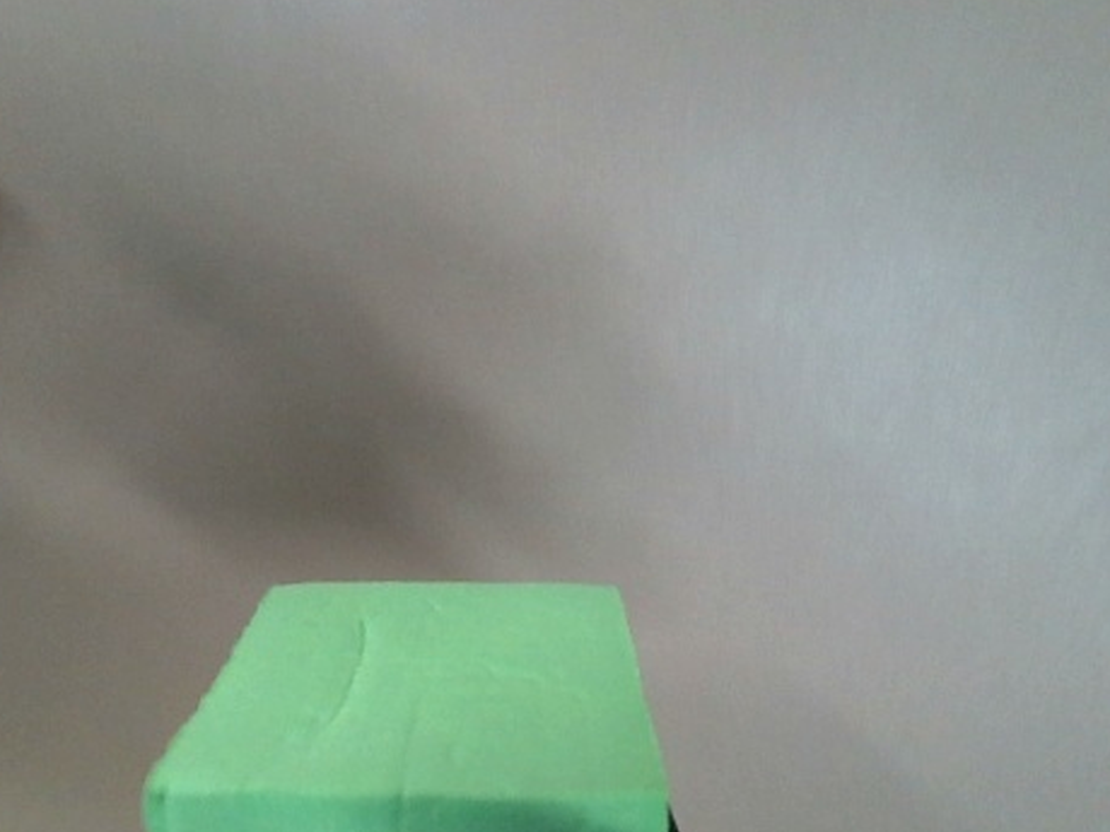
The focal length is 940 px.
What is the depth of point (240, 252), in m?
0.28
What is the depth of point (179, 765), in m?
0.11
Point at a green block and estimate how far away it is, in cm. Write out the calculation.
Location: (404, 811)
Edge pixels: (145, 812), (667, 812)
Span in the image = 667 − 145 = 522 px
True span ≈ 5.8 cm
Distance from the camera = focal length × true span / span in the image = 940 × 5.8 / 522 = 10.4 cm
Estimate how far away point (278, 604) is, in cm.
15.1
